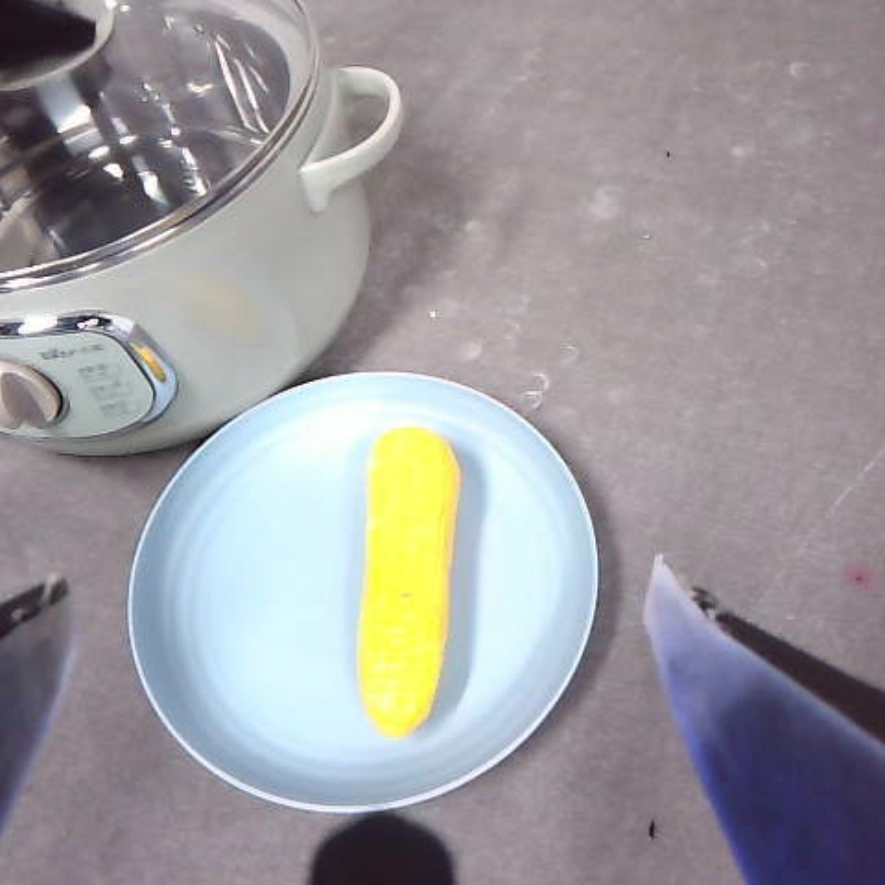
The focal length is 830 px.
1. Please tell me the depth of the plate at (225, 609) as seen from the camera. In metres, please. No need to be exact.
0.37
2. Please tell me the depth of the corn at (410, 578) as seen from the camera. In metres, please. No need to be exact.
0.33
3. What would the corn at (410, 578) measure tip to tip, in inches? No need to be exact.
5
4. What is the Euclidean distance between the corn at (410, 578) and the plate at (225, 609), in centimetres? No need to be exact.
9
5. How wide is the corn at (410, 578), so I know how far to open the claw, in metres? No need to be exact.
0.04
